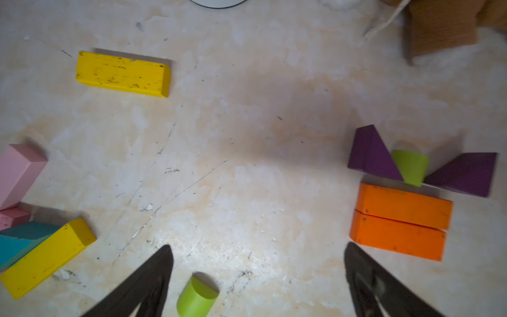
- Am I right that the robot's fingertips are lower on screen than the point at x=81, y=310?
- No
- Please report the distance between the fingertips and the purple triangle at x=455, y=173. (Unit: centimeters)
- 22.6 cm
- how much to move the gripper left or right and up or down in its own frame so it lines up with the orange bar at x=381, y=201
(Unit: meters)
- Right 0.134 m / down 0.036 m
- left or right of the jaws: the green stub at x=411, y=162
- Right
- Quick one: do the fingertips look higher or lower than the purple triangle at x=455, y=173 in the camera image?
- Lower
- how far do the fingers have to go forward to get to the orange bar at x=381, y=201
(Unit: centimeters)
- 8.7 cm
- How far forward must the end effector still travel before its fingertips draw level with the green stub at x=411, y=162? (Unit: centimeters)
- 10.4 cm
